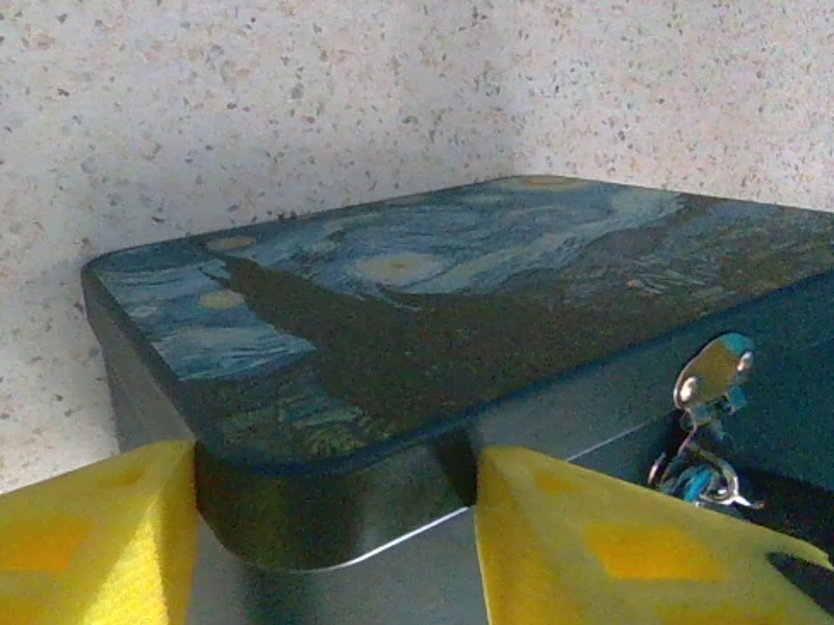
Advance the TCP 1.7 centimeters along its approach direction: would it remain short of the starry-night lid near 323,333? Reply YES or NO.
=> YES
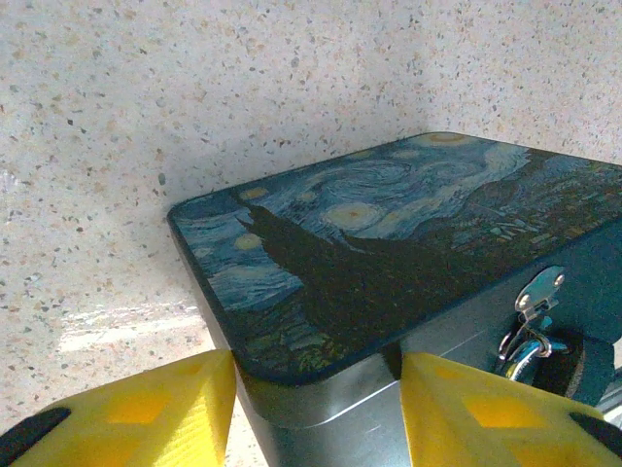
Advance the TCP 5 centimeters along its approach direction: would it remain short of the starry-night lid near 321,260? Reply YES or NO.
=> NO
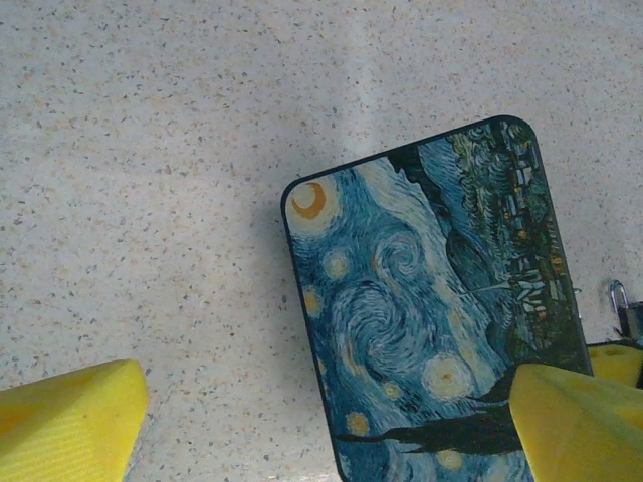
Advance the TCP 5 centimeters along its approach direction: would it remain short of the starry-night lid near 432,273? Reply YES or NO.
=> YES
